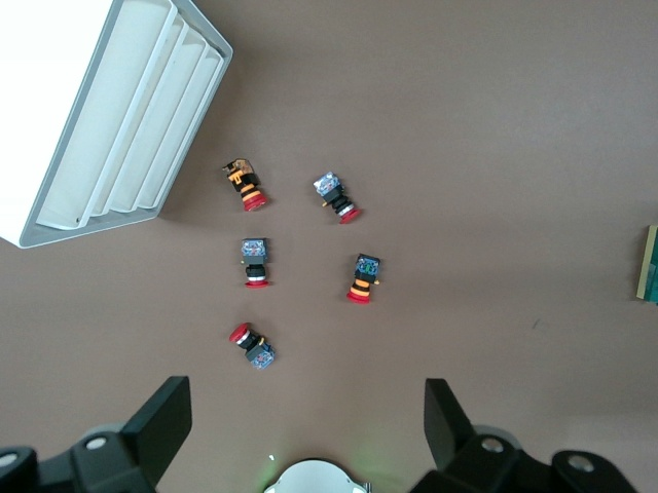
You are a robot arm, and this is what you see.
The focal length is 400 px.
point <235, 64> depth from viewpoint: 59.9 centimetres
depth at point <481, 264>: 65.1 centimetres
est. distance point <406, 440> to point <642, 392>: 41.7 centimetres
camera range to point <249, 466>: 73.3 centimetres
